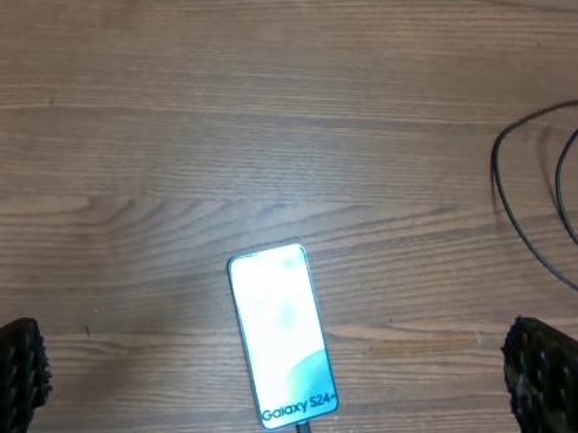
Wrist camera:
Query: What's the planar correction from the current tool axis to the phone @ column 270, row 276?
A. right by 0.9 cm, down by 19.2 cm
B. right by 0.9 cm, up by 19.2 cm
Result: A
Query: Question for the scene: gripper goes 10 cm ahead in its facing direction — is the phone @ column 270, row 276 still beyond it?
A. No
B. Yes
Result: B
